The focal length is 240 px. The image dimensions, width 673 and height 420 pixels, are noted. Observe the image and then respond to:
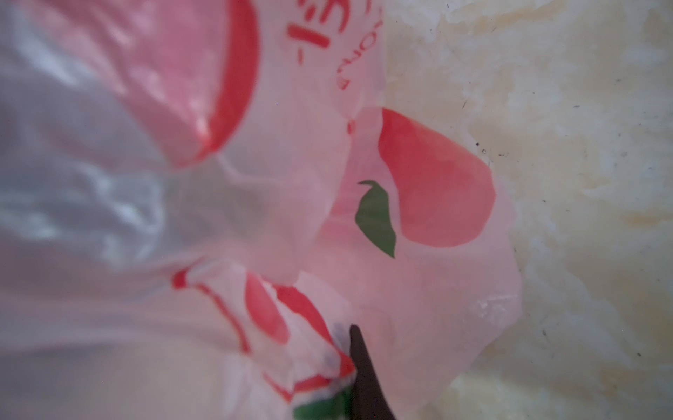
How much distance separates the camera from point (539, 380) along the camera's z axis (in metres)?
0.120

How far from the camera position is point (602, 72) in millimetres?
140

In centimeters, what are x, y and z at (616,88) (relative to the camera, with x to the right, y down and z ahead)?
(16.2, -6.5, 13.6)

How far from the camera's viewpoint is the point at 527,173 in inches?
5.54

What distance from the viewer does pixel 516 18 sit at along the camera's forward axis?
162 mm

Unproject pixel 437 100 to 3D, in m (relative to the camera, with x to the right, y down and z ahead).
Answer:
(0.071, -0.071, 0.167)

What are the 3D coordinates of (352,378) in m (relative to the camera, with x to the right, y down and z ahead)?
(0.004, 0.046, 0.068)

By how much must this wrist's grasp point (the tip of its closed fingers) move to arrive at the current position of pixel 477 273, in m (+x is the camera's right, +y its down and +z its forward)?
(0.081, -0.015, 0.042)

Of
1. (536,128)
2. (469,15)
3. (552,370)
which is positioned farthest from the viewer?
(469,15)

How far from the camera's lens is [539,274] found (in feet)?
0.424

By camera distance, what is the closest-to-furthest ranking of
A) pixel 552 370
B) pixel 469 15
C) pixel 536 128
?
1. pixel 552 370
2. pixel 536 128
3. pixel 469 15

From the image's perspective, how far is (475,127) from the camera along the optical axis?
15.5 centimetres

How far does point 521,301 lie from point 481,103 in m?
0.117

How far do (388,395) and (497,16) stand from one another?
9.61 inches

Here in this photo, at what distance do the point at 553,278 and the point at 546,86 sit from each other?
0.359 feet

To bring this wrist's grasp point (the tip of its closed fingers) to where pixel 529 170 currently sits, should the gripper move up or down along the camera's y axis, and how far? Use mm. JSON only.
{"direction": "up", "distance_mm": 71}

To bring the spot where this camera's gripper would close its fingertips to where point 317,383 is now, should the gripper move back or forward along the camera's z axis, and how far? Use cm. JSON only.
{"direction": "back", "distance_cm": 2.4}

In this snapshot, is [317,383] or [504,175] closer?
[317,383]

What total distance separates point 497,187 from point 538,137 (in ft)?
0.124

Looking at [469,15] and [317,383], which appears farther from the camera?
[469,15]

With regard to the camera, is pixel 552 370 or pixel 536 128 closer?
pixel 552 370

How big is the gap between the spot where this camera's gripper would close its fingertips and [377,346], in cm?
5.4

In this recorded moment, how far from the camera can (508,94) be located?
0.153 meters

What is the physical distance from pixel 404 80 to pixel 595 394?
0.655ft

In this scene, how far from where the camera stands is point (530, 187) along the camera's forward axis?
0.139 meters

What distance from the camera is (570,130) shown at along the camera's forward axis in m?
0.139

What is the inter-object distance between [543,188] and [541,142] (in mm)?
27
